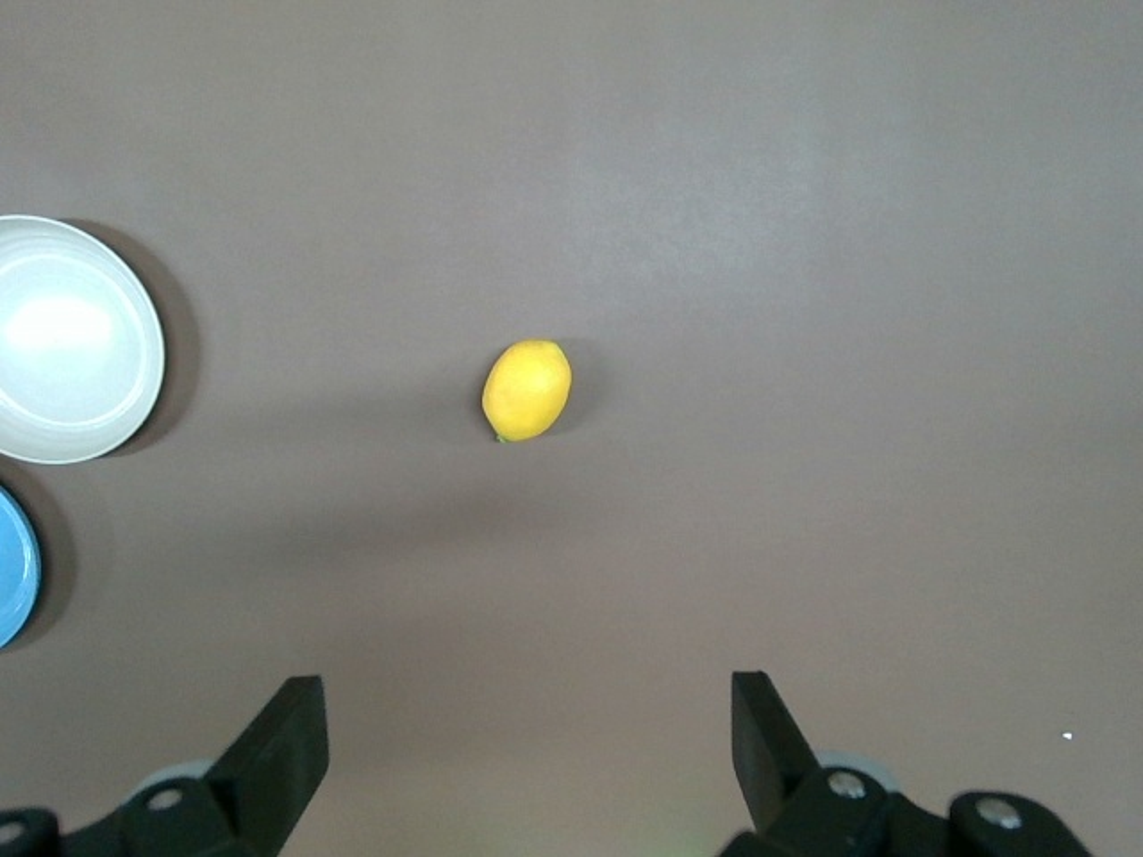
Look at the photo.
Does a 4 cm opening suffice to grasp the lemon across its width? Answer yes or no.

No.

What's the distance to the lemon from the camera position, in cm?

52.2 cm.

